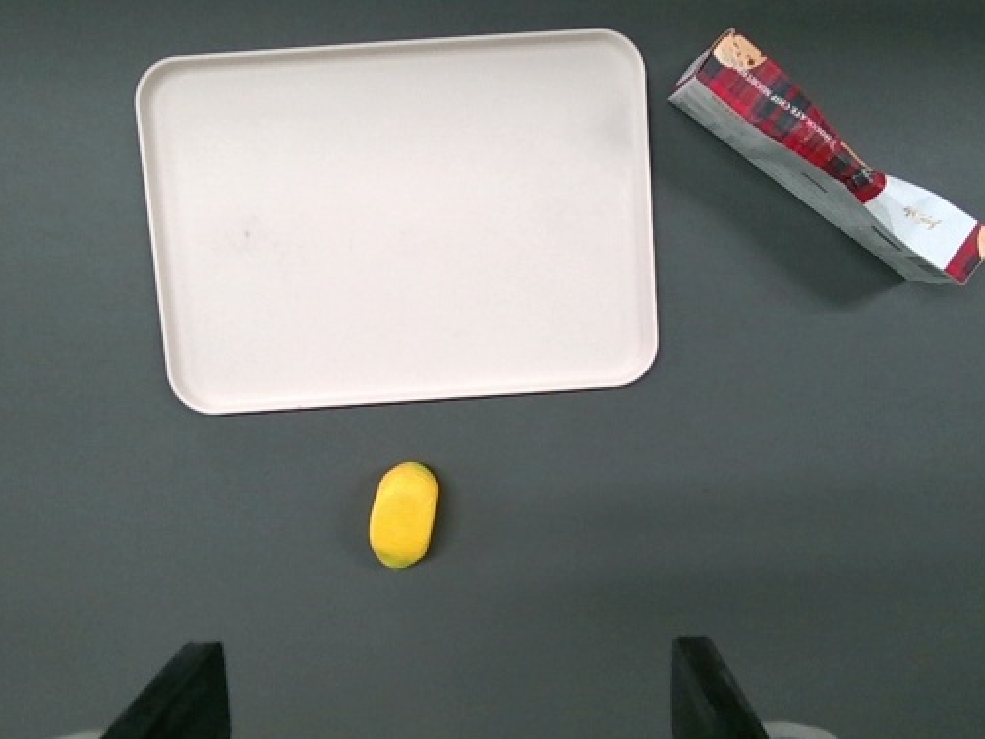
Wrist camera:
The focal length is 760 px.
Question: which direction does the box at (826, 152) need to be dragged to reach the tray at (398, 213), right or left?
Answer: left

Question: Is the tray at (398, 213) less than 40 cm wide from edge to edge?
Answer: Yep

